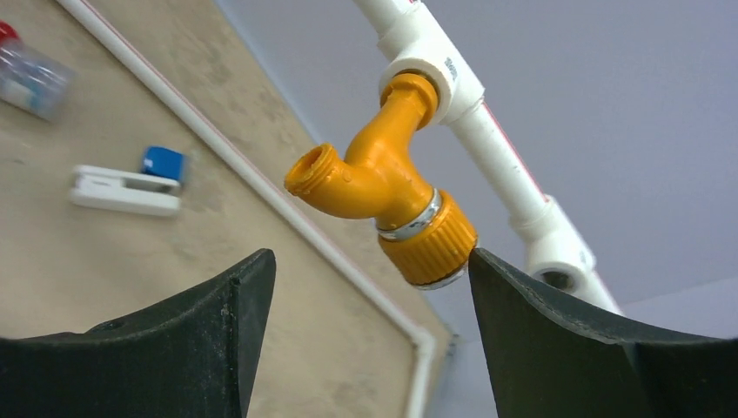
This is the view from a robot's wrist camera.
What's the fingertip-to-target distance if the target is the orange faucet near (365, 186)? (Unit: metres) Digits only.
0.032

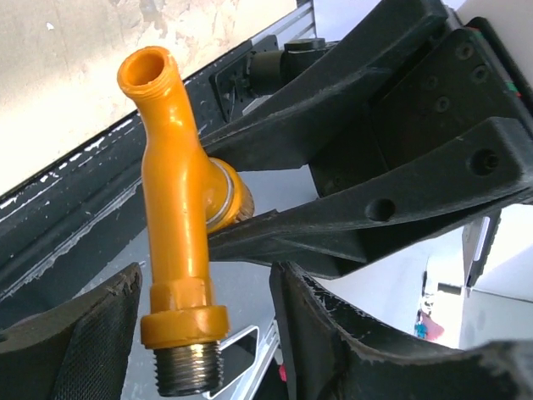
What's the fingertip-to-target distance if the target is the pipe near (199, 199)? (Unit: metres) Digits only.
0.038

